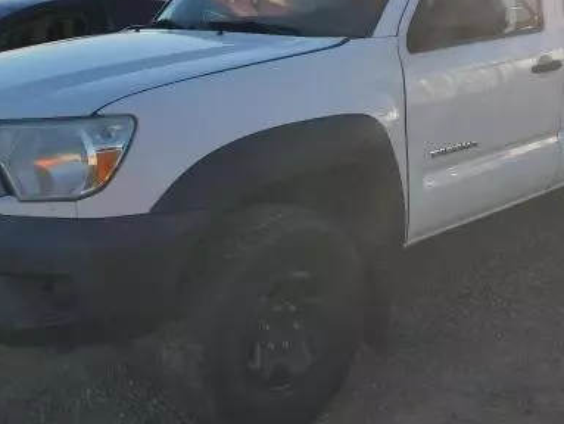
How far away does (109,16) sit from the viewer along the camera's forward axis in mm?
6620

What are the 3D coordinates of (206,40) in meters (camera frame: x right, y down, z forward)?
(-0.30, -0.69, 3.36)

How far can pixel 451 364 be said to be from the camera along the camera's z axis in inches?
144

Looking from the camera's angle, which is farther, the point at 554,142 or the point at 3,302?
the point at 554,142

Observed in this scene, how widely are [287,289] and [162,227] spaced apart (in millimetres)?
580

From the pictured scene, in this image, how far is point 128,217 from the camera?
256cm

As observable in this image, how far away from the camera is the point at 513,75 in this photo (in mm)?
3691

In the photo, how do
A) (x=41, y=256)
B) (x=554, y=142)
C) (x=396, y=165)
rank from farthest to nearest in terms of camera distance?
1. (x=554, y=142)
2. (x=396, y=165)
3. (x=41, y=256)

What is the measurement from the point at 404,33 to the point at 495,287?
1.71 m

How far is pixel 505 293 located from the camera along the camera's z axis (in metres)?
4.36

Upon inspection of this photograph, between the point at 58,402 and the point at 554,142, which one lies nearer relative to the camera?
the point at 58,402

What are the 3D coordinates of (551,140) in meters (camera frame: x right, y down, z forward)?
(1.30, -0.35, 4.04)

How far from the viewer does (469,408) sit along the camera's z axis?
10.8 ft

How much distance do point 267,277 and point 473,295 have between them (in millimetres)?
1876

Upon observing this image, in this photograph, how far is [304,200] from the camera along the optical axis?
10.2 feet

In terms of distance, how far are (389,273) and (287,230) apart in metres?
0.68

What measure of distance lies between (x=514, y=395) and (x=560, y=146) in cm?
135

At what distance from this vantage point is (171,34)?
3647 millimetres

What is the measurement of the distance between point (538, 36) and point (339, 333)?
5.81 ft

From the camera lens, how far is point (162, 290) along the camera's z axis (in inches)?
103

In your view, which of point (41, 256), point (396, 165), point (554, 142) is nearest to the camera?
point (41, 256)

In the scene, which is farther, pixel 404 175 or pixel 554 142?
pixel 554 142

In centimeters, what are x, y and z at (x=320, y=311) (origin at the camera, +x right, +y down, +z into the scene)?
(14, 36, 305)
